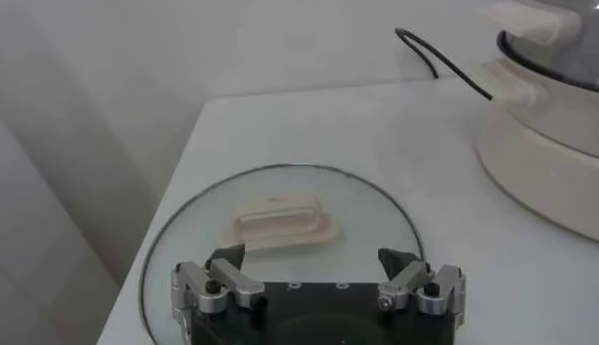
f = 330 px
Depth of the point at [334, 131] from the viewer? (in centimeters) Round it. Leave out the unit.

52

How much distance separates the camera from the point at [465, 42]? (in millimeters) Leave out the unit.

609

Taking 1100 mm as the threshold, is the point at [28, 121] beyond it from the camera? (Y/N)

N

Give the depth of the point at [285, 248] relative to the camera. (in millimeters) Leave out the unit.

341

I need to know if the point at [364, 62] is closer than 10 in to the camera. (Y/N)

N

